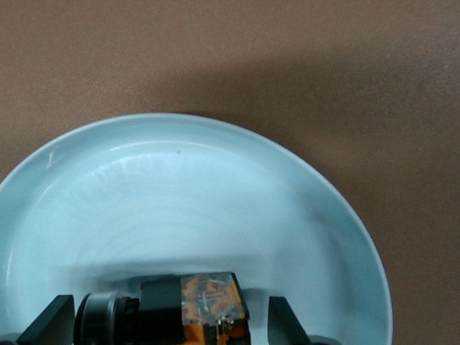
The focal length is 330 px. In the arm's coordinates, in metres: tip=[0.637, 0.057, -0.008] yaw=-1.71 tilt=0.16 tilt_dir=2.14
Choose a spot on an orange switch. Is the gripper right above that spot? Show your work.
Orange switch: pixel (173, 329)
Where the gripper would land: (171, 314)
Offset right in the picture ≈ 0.008 m
Offset up in the picture ≈ 0.017 m (measured in the arm's xy plane; from this camera angle, the point appears below the landing spot)
Picture right, in the arm's axes = (cos(yaw), sin(yaw)) = (cos(-1.71), sin(-1.71)) = (-0.139, -0.990)
Picture up, in the arm's axes = (-sin(yaw), cos(yaw)) = (0.990, -0.139)
Move = offset right * picture right + offset up * picture up = 0.008 * (-0.139, -0.990) + 0.017 * (0.990, -0.139) = (0.016, -0.010) m
Target = tip + move = (0.637, 0.057) + (0.016, -0.010) = (0.653, 0.047) m
Distance to move = sqrt(0.016^2 + (-0.010)^2) = 0.019 m
Lined up (within 0.02 m)? 0.019 < 0.02, so yes
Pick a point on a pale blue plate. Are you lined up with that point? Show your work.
Pale blue plate: pixel (173, 178)
Where the gripper would land: (171, 314)
Offset right in the picture ≈ 0.005 m
Offset up in the picture ≈ 0.070 m
Picture right, in the arm's axes = (cos(yaw), sin(yaw)) = (cos(-1.71), sin(-1.71)) = (-0.139, -0.990)
Picture up, in the arm's axes = (-sin(yaw), cos(yaw)) = (0.990, -0.139)
Move = offset right * picture right + offset up * picture up = 0.005 * (-0.139, -0.990) + 0.070 * (0.990, -0.139) = (0.069, -0.015) m
Target = tip + move = (0.637, 0.057) + (0.069, -0.015) = (0.706, 0.042) m
Distance to move = sqrt(0.069^2 + (-0.015)^2) = 0.071 m
Lined up (within 0.02 m)? 0.071 >= 0.02, so no
